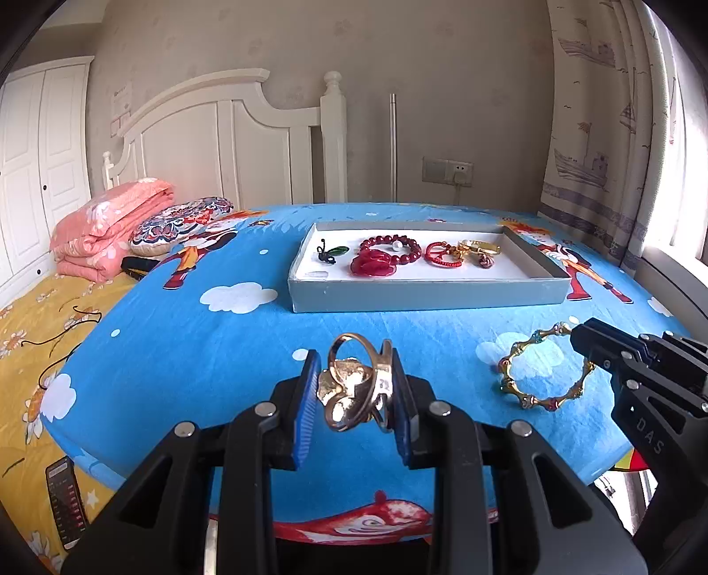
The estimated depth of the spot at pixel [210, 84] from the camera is 29.2 inches.
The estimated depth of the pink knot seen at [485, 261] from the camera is 11.9 inches.
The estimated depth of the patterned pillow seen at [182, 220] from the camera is 25.2 inches.
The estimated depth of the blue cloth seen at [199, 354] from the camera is 7.6 inches.
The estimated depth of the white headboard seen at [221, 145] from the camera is 34.9 inches.
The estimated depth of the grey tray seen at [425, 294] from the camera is 9.1 inches.
